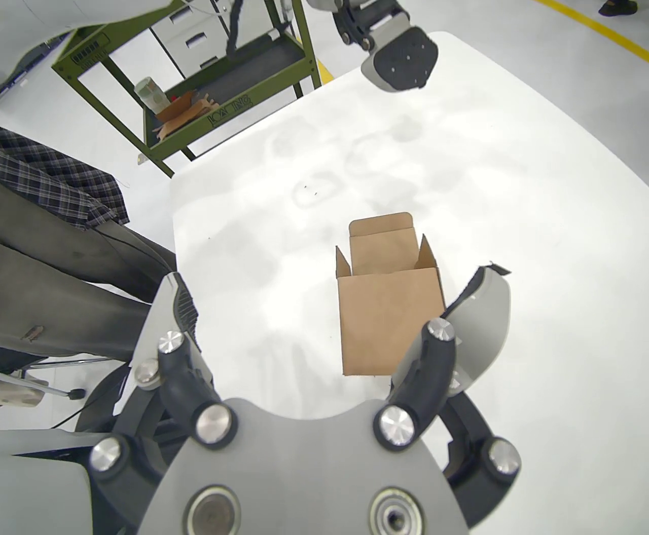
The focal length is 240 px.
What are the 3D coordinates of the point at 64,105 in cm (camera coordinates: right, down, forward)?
(-259.0, -149.8, 222.7)

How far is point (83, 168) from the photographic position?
516 mm

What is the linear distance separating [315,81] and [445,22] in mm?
1145

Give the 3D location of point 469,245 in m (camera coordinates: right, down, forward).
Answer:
(0.176, -0.008, 0.277)

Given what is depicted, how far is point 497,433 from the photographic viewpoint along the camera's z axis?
20.7 centimetres

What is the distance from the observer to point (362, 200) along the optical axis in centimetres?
33.9

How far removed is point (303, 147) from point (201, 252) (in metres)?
0.240

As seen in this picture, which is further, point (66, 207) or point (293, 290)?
point (66, 207)

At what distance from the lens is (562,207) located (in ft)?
0.861

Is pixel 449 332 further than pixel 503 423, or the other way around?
pixel 503 423

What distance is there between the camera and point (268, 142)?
0.435 meters

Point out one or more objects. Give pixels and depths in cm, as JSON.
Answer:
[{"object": "green metal cart", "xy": [203, 91], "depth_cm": 87.9}]

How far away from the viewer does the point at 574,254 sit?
9.53 inches

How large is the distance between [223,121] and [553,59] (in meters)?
1.516

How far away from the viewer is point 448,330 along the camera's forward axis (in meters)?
0.078

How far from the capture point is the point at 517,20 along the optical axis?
1.151 meters

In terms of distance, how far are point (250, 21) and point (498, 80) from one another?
1246mm

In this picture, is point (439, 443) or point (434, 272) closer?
point (434, 272)
